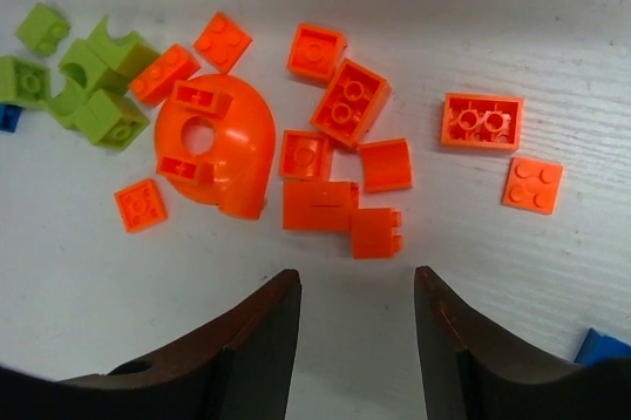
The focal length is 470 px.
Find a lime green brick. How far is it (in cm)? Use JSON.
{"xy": [46, 27], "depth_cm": 17.0}
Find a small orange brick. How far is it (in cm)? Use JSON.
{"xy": [142, 209], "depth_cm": 17.1}
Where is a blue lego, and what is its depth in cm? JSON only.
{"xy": [598, 349], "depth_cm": 14.3}
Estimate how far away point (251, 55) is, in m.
0.165
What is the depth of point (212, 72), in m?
0.168
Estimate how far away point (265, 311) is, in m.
0.104
